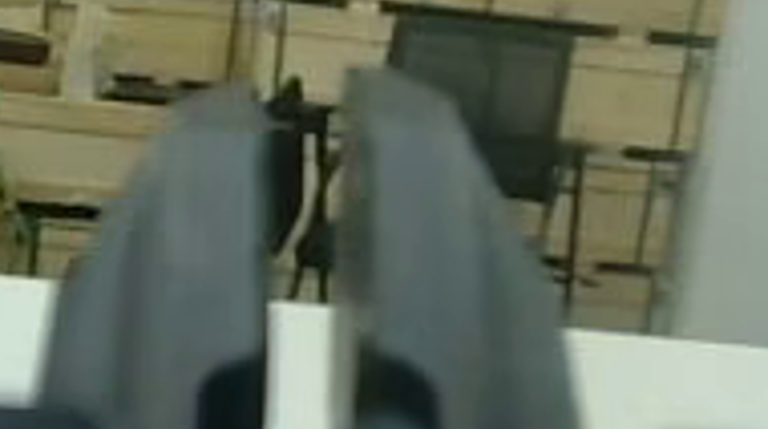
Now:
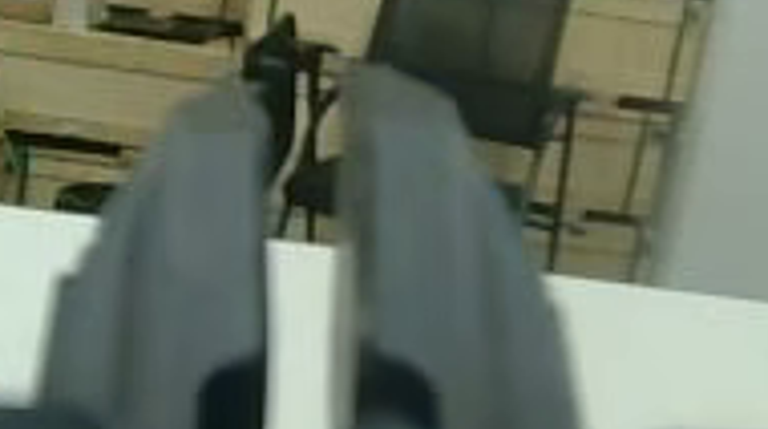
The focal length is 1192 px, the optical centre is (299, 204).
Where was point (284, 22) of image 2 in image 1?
[290, 85]
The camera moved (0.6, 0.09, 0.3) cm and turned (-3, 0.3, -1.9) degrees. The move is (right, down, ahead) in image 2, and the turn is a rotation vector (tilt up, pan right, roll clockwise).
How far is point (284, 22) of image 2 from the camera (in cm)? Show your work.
In image 1: (290, 85)
Lens distortion: small
With the camera's turn undone = (290, 85) rotated by (3, -0.3, 1.9) degrees = (289, 21)
Parallax in x = 289 − 284 = 5 px, too small to triangulate
Estimated depth ≈ 269.3 cm
